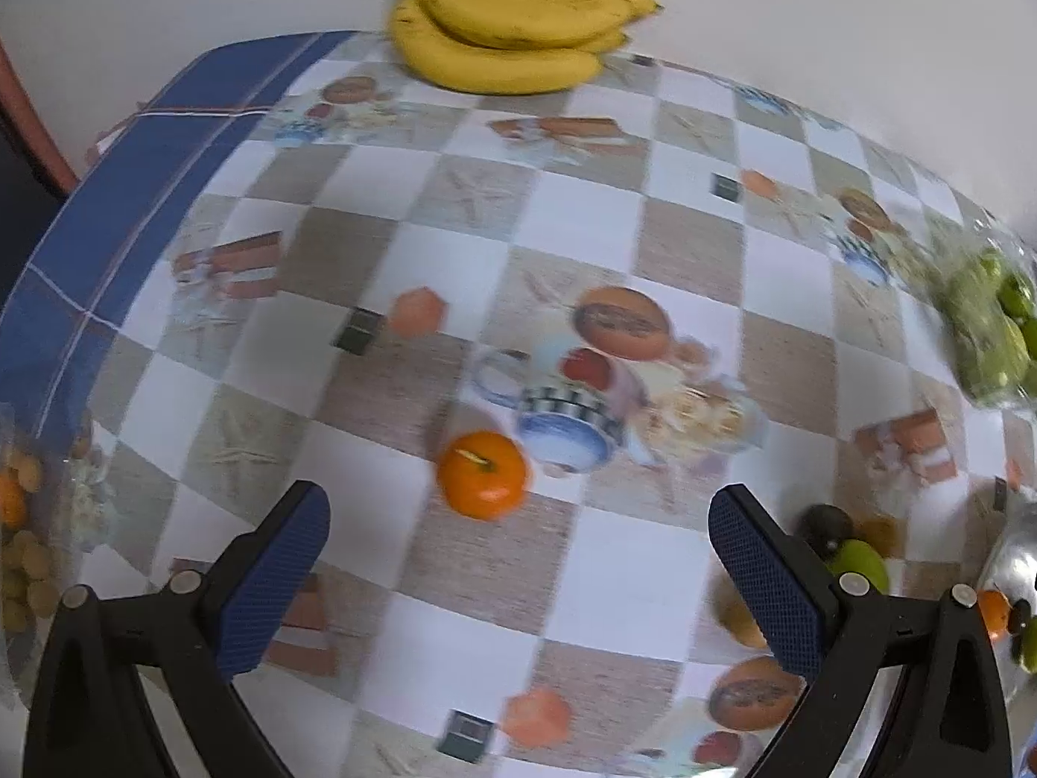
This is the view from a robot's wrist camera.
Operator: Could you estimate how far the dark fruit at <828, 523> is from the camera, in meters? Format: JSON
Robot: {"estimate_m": 0.165}
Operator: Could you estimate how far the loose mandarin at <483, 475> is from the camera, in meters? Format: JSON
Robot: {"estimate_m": 0.172}
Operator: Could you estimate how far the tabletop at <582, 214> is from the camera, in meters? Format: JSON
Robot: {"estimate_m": 0.260}
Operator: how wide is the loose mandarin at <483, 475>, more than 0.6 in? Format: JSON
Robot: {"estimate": true}
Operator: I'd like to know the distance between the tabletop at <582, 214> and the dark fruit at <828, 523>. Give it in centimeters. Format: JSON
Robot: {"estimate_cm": 21.4}
